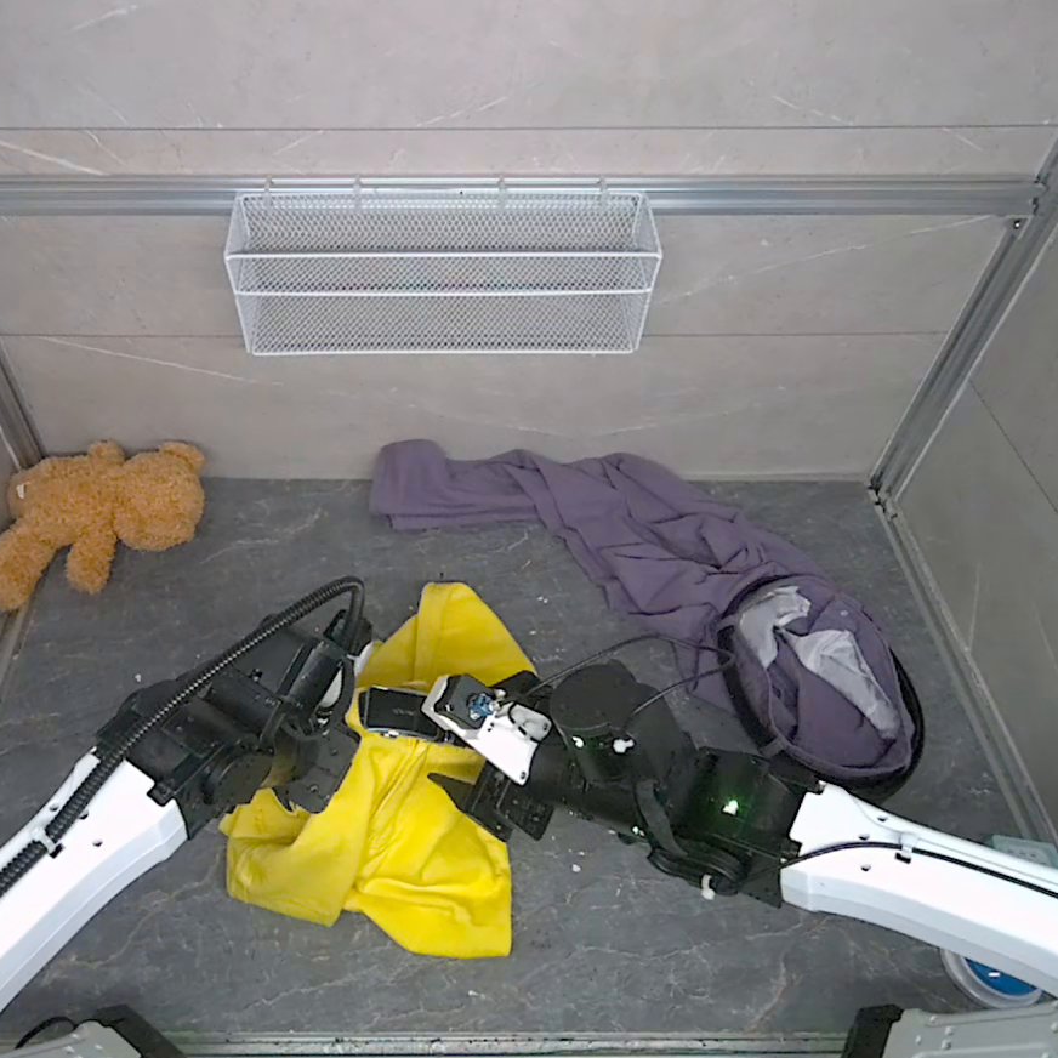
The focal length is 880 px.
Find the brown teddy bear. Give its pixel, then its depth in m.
(84, 505), 1.076 m
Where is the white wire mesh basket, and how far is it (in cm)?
(302, 286), 95.3 cm
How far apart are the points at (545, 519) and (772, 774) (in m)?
0.643
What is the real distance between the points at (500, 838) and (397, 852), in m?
0.178
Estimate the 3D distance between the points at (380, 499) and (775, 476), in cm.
55.6
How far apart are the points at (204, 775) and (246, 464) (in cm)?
79.3
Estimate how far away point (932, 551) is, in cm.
120.2
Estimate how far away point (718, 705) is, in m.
0.997
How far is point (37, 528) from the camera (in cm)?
108.5
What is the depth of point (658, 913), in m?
0.864
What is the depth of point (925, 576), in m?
1.198
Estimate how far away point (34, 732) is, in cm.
99.1
